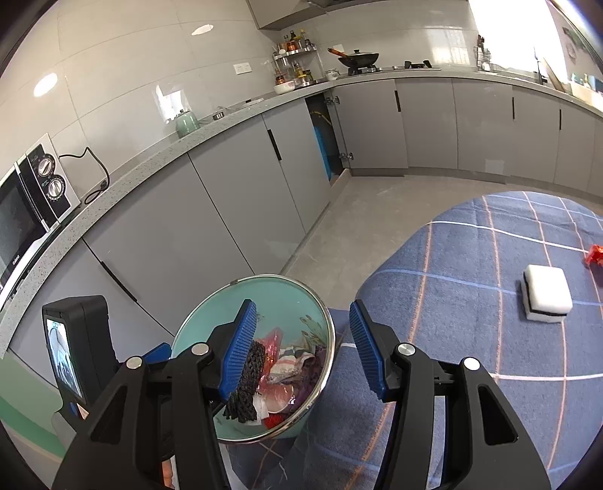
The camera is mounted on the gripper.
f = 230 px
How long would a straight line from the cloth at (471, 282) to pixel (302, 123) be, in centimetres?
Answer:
~113.7 centimeters
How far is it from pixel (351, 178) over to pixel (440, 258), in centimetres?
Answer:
~165.8 centimeters
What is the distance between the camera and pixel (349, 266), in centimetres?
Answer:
~109.9 centimeters
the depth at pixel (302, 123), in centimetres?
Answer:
~108.5 centimeters
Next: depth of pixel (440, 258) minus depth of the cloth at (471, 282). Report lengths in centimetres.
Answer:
~3.4 centimeters
